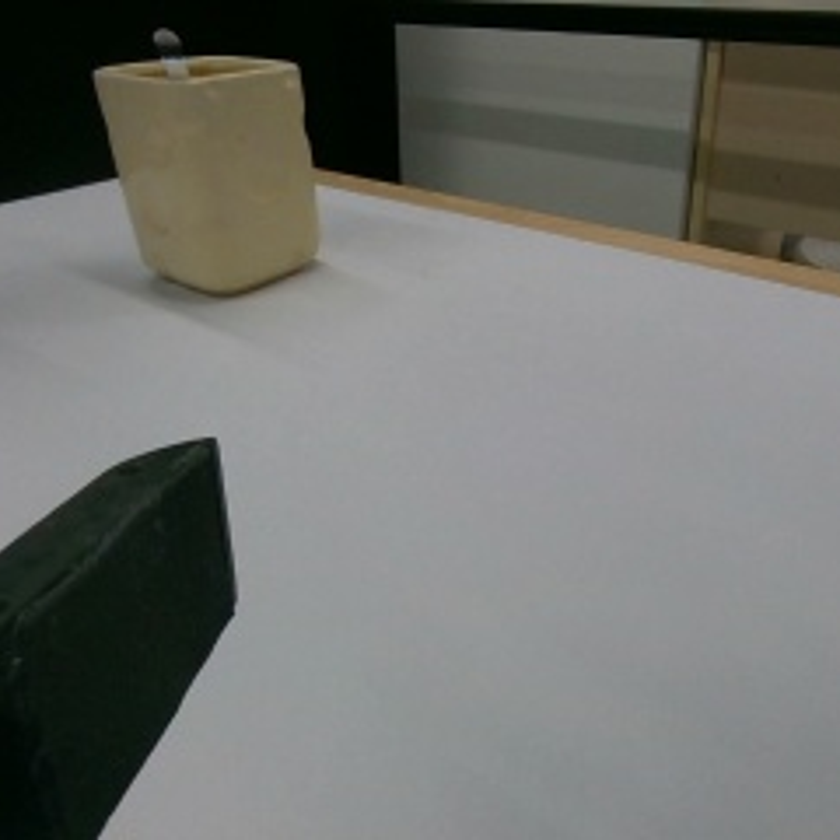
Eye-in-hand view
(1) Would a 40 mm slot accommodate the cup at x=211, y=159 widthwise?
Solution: No
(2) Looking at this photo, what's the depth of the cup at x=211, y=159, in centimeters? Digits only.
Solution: 37
